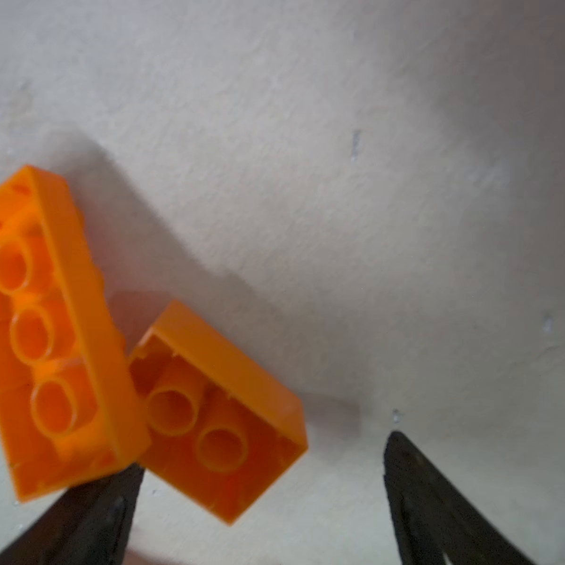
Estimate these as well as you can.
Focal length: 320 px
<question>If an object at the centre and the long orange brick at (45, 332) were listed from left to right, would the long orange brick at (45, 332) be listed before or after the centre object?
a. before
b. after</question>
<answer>a.</answer>
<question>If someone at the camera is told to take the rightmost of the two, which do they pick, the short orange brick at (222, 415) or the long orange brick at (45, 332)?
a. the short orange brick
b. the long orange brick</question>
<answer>a.</answer>
